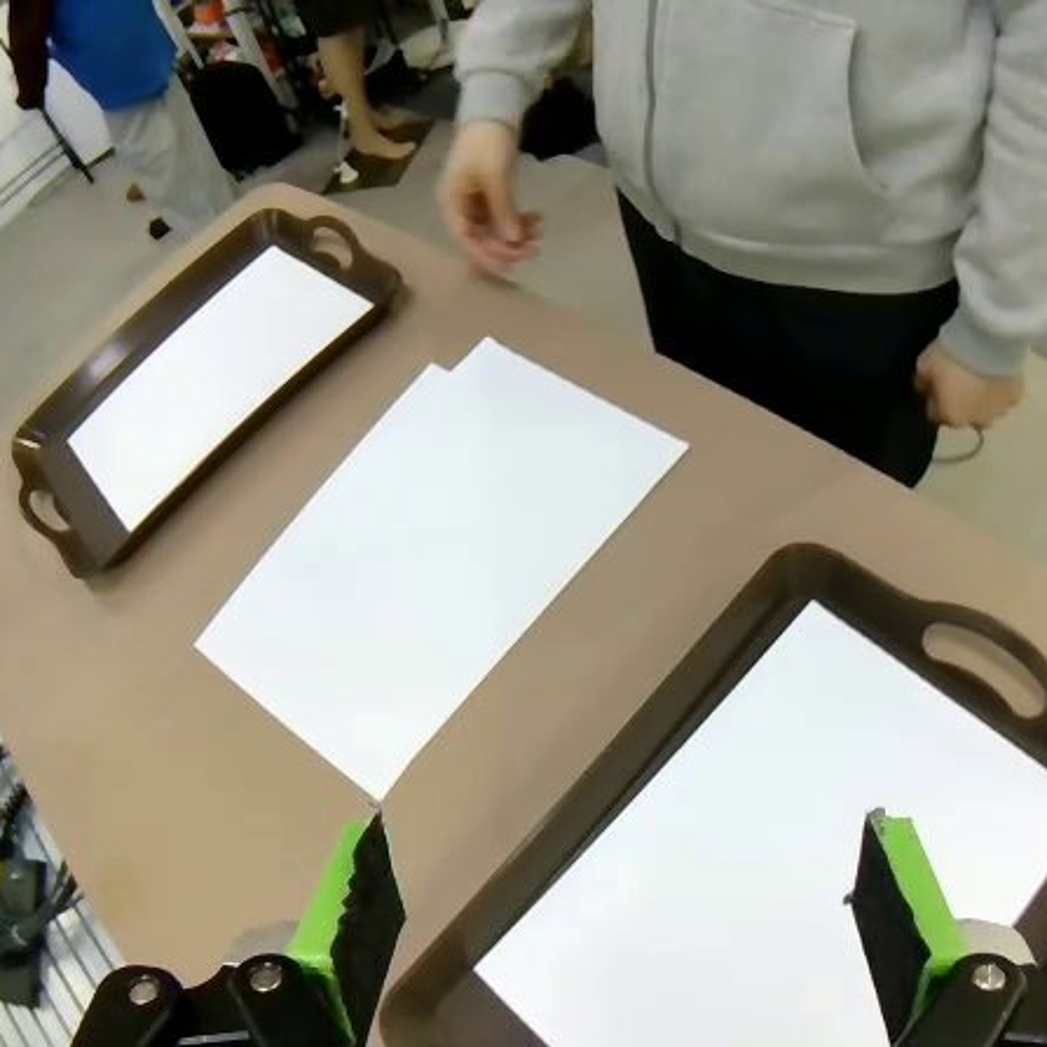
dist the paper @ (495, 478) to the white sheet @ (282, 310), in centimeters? Approximately 32.9 centimeters
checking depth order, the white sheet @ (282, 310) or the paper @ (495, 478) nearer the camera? The paper
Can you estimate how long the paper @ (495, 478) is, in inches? Approximately 12.8 inches
